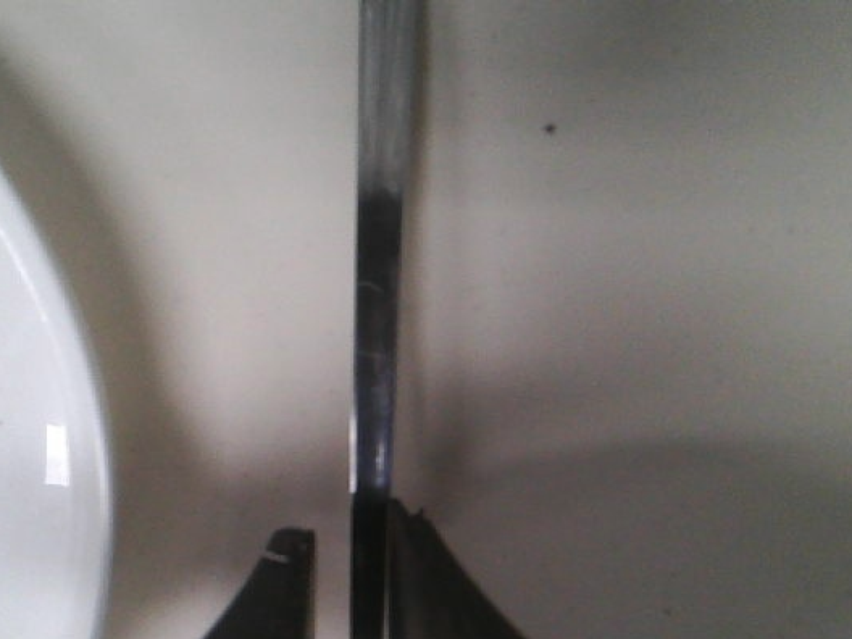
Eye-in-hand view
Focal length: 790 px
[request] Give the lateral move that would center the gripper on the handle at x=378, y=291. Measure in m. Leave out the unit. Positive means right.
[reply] 0.003
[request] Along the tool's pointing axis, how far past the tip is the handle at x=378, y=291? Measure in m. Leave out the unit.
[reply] 0.028
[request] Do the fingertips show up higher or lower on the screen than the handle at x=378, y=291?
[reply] lower
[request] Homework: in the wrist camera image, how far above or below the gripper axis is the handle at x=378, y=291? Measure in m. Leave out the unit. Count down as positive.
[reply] -0.037
